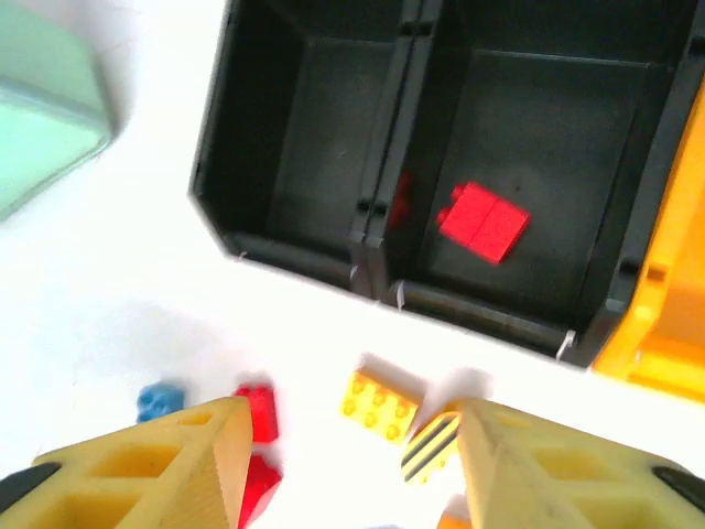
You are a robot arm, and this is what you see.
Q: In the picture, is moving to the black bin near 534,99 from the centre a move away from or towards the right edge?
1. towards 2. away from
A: 1
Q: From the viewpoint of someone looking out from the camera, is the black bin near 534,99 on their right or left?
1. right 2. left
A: 1
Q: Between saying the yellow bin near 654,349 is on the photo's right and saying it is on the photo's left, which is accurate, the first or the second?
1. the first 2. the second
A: 1
